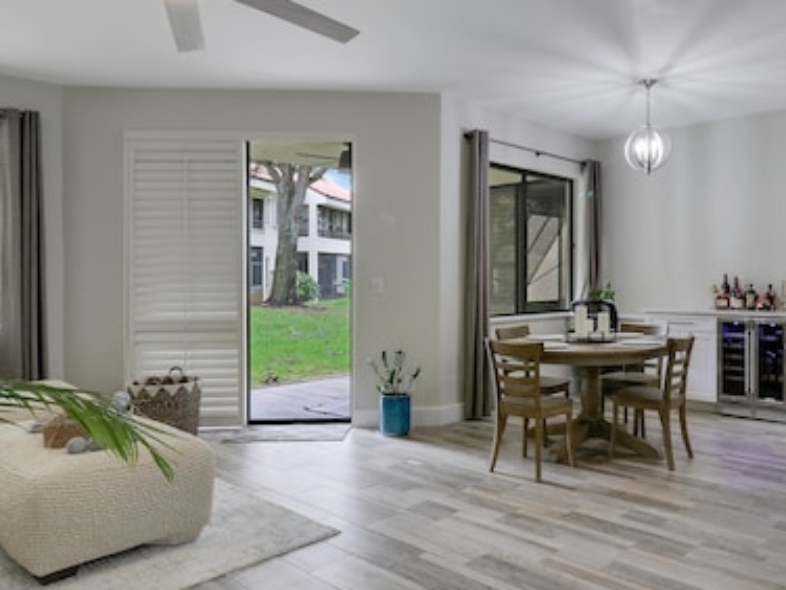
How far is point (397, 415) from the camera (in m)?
5.121
